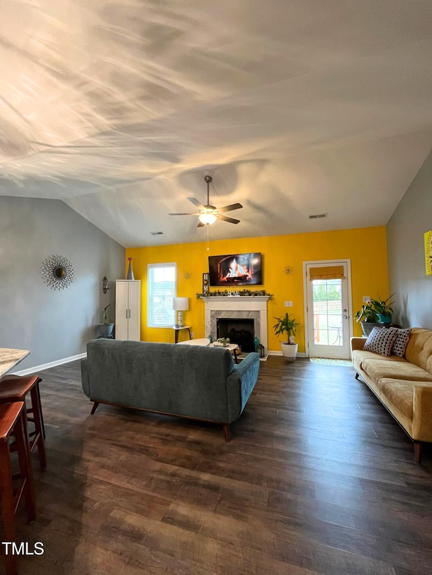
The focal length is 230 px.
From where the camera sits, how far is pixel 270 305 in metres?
5.52

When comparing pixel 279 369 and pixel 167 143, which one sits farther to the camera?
pixel 279 369

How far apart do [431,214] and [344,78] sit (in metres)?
2.53

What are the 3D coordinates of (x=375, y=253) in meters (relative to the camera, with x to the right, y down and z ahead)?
(3.39, -0.73, 4.93)

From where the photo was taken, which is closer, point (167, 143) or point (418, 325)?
point (167, 143)

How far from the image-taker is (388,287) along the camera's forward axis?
4828 mm

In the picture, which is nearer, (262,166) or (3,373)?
(3,373)

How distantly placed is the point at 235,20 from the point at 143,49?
23.1 inches

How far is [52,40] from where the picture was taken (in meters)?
1.38

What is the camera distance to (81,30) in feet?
4.38

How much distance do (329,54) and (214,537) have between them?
121 inches

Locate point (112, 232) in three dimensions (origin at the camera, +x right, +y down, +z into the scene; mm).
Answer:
(-2709, -1430, 6059)

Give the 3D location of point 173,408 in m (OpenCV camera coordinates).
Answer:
(-0.43, 1.23, 2.35)

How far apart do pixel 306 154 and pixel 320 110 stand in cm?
136

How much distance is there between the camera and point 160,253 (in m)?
6.53

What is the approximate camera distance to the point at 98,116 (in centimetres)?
205

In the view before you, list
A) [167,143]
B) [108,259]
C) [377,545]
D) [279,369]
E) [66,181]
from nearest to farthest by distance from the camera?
[377,545] → [167,143] → [66,181] → [279,369] → [108,259]

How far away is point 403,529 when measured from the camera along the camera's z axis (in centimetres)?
134

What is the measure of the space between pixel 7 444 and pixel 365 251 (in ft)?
19.4

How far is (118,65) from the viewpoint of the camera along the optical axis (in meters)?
1.56

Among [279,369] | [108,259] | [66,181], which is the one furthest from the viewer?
[108,259]

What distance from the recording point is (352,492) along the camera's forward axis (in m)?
1.61

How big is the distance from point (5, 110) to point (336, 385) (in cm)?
488
